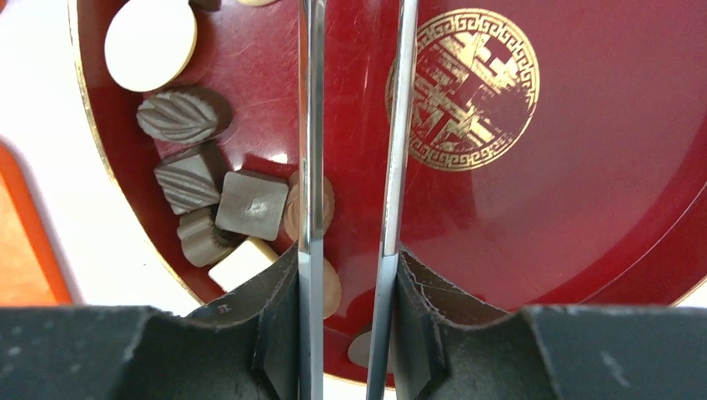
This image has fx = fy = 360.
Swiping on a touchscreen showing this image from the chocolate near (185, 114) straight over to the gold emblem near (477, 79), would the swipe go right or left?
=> right
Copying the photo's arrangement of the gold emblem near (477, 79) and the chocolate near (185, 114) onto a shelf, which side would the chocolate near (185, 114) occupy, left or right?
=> left
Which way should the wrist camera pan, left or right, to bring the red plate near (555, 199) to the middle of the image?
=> right
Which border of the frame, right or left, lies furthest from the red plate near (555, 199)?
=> left
